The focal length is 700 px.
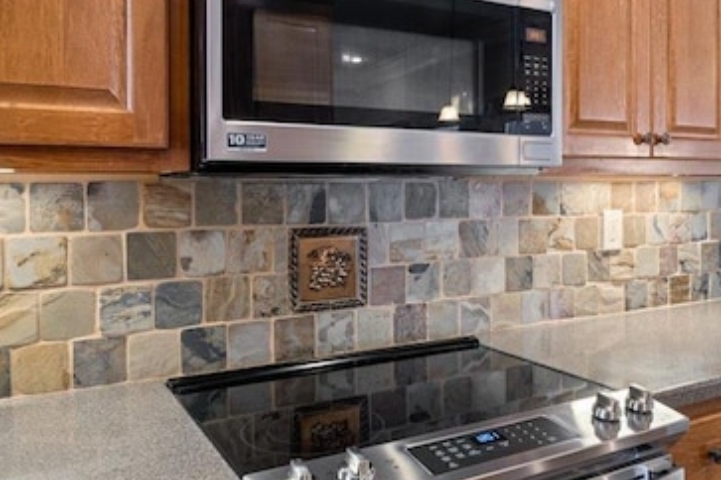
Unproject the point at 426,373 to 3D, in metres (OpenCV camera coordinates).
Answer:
(0.15, 0.30, 1.57)

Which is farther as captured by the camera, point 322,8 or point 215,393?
point 215,393

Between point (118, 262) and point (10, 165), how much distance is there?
0.38 metres

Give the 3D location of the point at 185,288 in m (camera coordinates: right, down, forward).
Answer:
(-0.37, 0.10, 1.51)

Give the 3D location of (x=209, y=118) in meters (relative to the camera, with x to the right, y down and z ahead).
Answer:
(-0.24, -0.20, 1.12)

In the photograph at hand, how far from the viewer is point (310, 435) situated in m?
1.21

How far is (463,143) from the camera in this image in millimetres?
1337

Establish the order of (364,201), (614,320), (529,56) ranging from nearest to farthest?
(529,56)
(364,201)
(614,320)

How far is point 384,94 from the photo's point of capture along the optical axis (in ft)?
4.15

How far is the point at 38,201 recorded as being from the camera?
1381 mm

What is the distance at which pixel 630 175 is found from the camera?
1798 millimetres

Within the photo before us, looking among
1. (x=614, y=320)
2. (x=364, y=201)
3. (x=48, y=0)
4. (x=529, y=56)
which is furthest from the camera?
(x=614, y=320)

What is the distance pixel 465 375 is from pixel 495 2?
2.61 feet

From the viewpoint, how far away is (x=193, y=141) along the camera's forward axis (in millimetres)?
1192

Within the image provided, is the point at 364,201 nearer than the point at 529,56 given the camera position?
No

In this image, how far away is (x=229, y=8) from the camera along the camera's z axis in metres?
1.13

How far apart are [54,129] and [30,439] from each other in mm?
503

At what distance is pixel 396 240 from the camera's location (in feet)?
5.68

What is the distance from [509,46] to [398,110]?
30 cm

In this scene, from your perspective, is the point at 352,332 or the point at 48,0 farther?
the point at 352,332

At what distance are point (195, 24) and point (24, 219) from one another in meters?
0.53

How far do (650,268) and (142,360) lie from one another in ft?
4.97

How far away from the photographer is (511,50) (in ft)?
4.56
